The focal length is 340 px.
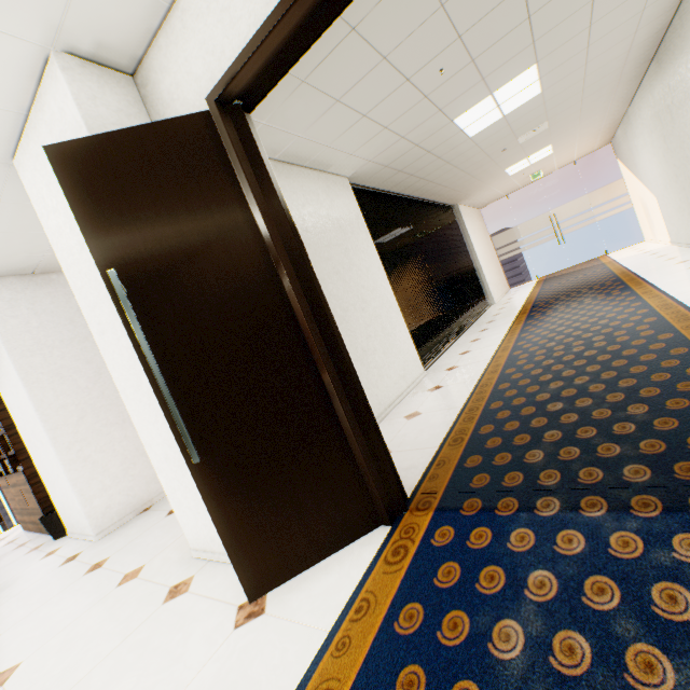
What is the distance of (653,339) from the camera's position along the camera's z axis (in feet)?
9.75

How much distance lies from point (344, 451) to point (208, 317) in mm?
1024

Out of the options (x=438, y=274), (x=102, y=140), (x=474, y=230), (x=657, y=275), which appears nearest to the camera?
(x=102, y=140)

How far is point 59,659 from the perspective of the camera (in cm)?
197

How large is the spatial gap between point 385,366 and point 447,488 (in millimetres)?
2234

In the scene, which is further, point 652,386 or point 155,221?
point 652,386

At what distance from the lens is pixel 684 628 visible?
3.17ft

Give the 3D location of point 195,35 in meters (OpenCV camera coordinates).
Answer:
(-0.76, -1.58, 1.76)

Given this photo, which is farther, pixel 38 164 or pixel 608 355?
pixel 608 355

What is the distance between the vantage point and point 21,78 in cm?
183

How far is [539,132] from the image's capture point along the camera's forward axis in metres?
6.29

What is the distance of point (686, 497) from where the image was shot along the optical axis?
136 centimetres

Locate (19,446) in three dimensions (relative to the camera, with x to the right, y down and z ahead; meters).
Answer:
(-4.27, 1.34, 4.54)

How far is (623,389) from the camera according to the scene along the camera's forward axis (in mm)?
2352

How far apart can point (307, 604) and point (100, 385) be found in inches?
149

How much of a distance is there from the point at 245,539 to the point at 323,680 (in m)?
0.73

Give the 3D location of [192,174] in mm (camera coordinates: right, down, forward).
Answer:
(-787, -882, 1780)

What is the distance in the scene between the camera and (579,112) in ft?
20.1

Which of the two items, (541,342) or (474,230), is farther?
(474,230)

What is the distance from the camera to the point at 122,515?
155 inches

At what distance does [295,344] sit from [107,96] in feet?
5.68

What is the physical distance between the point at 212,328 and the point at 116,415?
330cm

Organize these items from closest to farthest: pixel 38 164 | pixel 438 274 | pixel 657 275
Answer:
pixel 38 164, pixel 657 275, pixel 438 274
